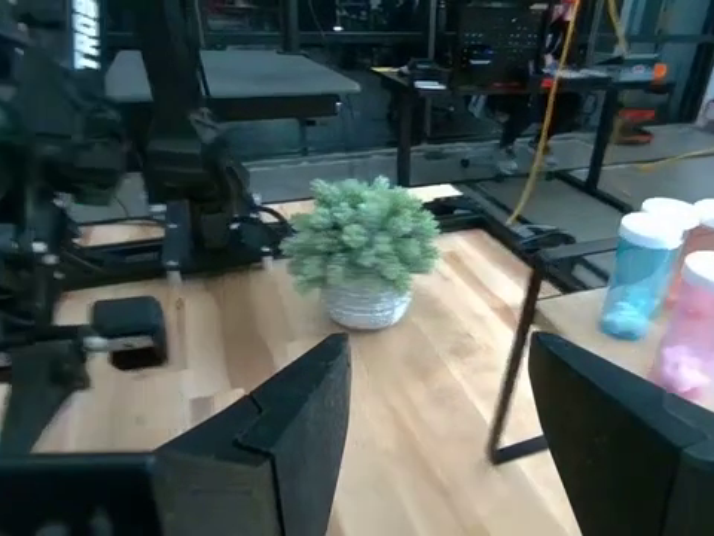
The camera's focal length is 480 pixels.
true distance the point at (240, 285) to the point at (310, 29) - 3.432 metres
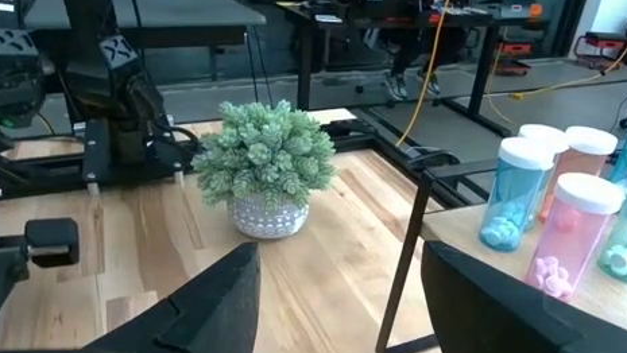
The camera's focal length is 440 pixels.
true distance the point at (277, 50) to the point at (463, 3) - 1.600 metres
